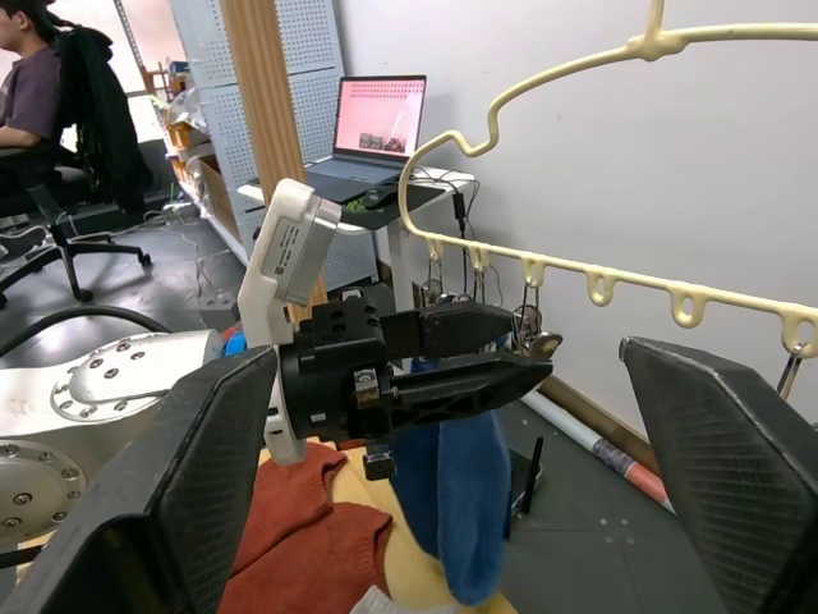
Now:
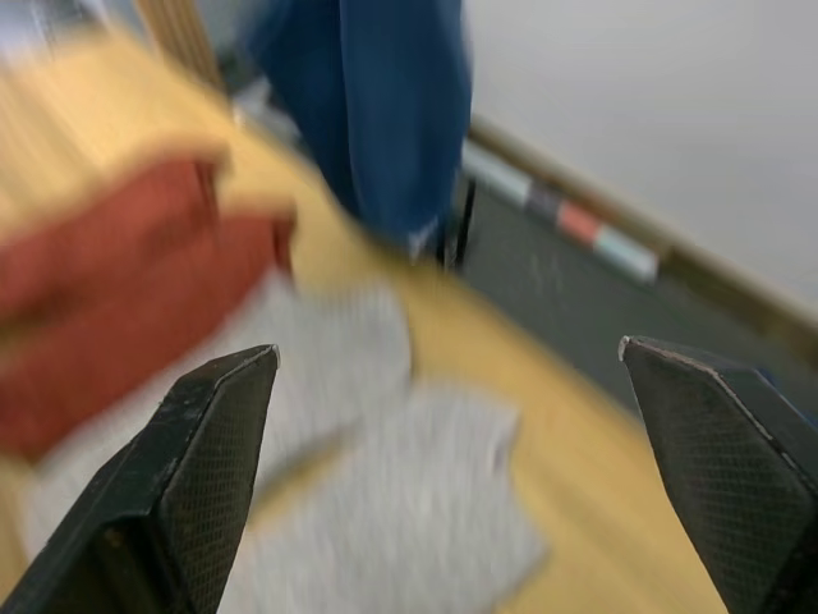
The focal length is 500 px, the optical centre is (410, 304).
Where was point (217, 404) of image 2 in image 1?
on the gripper
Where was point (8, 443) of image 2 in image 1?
out of view
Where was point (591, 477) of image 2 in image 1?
out of view
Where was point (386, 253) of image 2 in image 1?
hidden
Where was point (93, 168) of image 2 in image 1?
hidden
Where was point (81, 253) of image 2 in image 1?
hidden
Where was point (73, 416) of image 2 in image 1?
out of view
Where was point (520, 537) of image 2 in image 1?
out of view
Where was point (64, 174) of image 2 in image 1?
hidden
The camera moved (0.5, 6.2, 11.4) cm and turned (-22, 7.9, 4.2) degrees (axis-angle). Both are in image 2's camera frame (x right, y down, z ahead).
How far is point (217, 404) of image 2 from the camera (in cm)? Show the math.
Same point in image 1: it moves with the camera, so can't triangulate
Depth by eye ~ 7.2 cm
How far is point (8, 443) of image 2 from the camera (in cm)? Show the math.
Same point in image 1: out of view, so can't triangulate
Depth by eye ~ 23.1 cm
